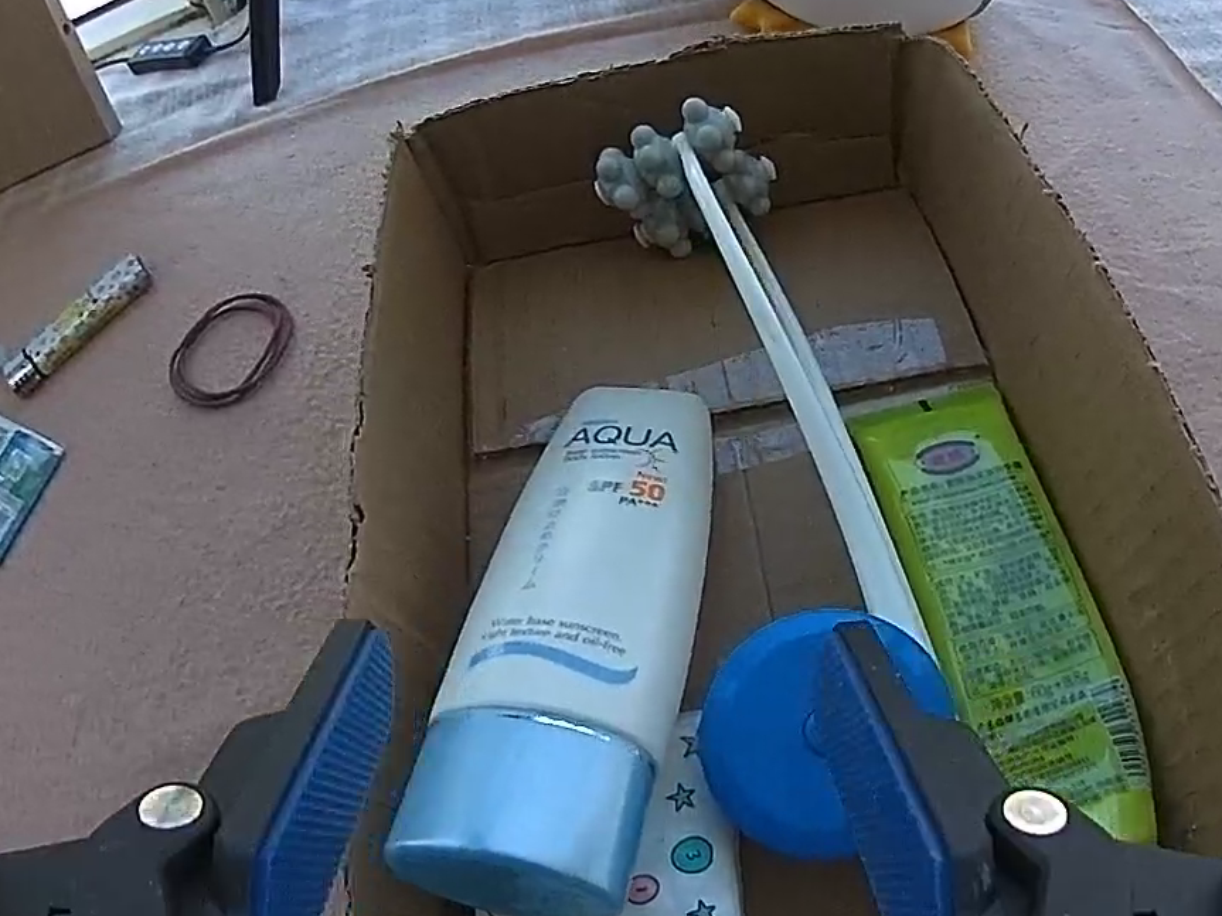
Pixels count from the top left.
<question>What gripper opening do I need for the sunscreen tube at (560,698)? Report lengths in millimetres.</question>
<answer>44</answer>
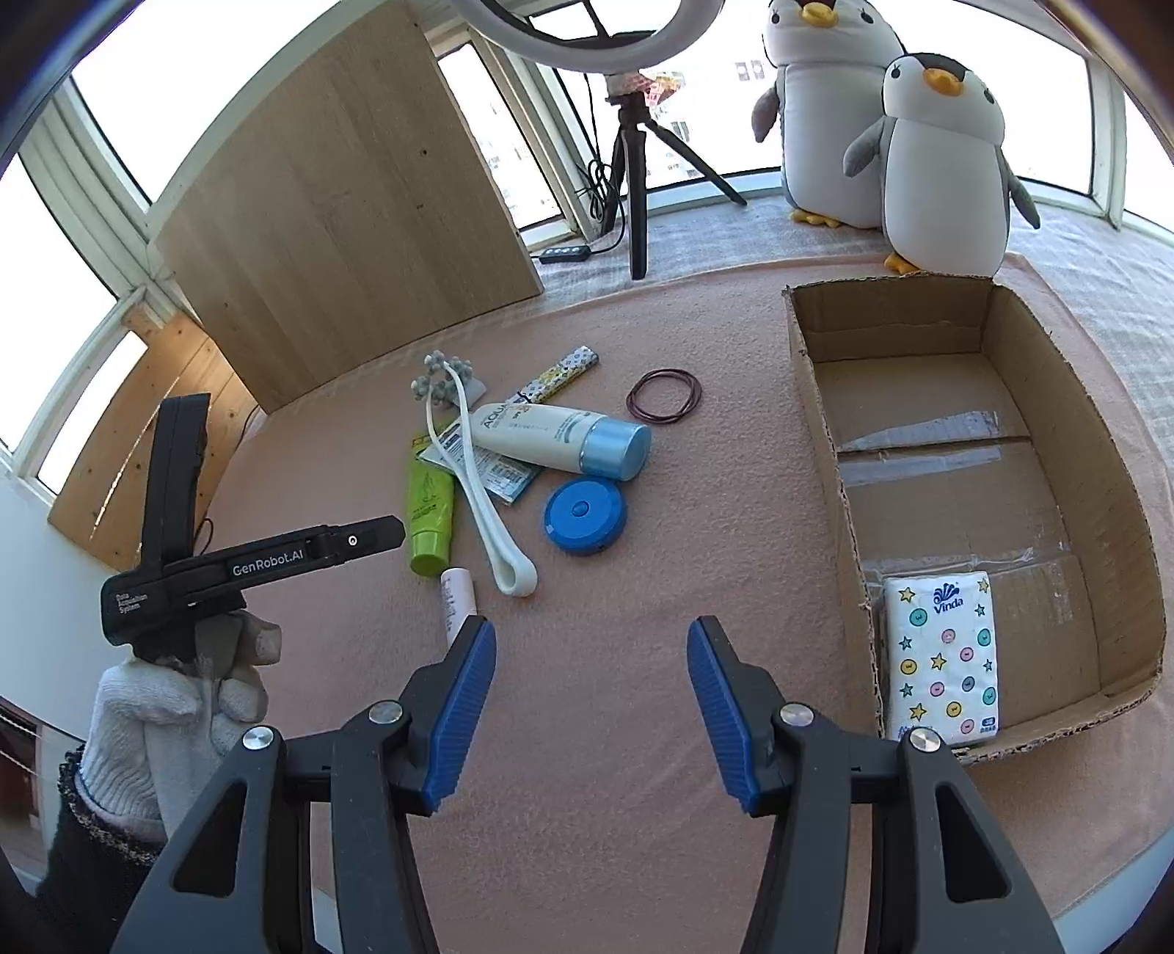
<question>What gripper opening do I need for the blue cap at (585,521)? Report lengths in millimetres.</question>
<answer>50</answer>
